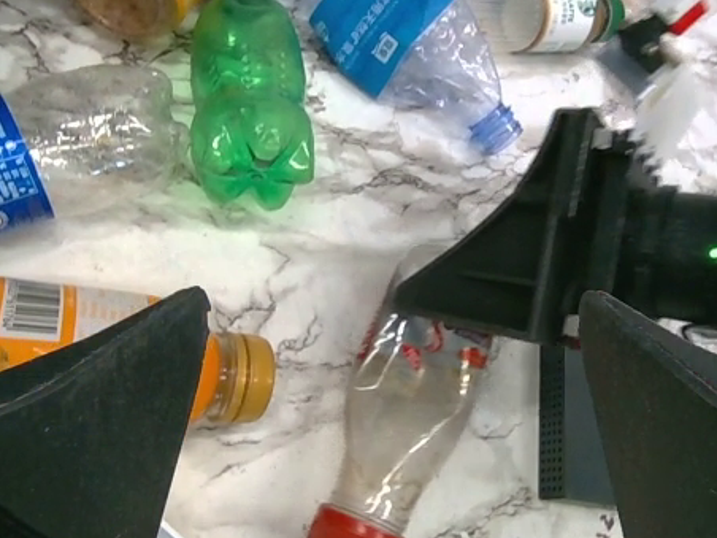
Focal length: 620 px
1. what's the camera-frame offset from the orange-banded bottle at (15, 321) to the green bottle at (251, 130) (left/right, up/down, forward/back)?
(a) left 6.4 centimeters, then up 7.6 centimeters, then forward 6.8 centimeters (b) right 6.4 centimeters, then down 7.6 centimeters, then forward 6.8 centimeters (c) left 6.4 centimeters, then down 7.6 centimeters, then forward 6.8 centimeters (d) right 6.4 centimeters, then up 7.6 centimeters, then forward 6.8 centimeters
(d) right 6.4 centimeters, then up 7.6 centimeters, then forward 6.8 centimeters
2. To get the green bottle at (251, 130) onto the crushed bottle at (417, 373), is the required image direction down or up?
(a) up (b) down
(b) down
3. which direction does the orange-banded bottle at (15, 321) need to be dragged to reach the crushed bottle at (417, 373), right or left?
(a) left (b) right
(b) right
